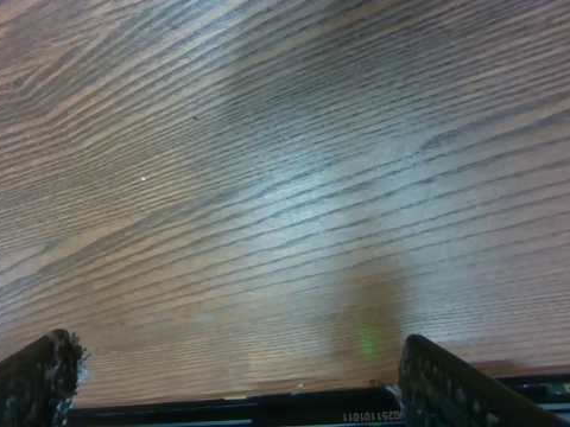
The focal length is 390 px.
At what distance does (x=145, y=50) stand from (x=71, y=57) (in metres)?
0.04

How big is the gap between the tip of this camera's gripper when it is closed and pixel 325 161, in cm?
11.4

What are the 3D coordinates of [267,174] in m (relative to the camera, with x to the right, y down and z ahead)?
(-0.009, -0.019, 0.194)

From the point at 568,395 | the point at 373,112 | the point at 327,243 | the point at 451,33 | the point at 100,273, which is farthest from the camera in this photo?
the point at 568,395

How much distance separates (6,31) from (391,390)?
1.049 ft

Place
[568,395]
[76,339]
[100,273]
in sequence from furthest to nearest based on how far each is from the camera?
1. [76,339]
2. [568,395]
3. [100,273]

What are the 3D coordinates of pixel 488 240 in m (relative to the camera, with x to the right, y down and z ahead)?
(0.104, 0.014, 0.209)

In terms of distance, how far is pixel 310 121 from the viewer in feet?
0.57

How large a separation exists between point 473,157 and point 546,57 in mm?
45

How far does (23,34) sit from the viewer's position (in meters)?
0.16

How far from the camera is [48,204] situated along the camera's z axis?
21.5 cm

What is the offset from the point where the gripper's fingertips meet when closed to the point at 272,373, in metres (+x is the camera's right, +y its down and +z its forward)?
(0.000, 0.093, 0.213)

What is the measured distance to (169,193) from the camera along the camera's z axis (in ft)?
0.67

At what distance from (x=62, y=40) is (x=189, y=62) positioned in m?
0.06

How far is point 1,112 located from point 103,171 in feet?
0.19

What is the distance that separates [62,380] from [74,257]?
0.18m

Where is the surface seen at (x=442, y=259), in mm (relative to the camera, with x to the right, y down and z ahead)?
(85, 25, 220)

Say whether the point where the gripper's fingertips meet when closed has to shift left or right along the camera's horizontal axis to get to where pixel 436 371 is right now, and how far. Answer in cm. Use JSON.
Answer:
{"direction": "right", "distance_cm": 4.2}

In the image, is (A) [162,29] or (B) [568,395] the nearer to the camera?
(A) [162,29]

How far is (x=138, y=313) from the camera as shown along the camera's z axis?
0.901 ft

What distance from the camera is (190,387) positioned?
0.33 metres

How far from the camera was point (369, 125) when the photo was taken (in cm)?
17.4

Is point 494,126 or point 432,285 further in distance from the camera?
point 432,285

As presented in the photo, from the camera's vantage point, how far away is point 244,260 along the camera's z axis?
0.23 meters

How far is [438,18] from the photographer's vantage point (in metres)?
0.15

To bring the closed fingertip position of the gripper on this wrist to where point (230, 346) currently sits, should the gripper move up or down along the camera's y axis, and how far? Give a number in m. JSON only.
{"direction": "down", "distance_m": 0.067}

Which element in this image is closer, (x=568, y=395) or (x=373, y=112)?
(x=373, y=112)
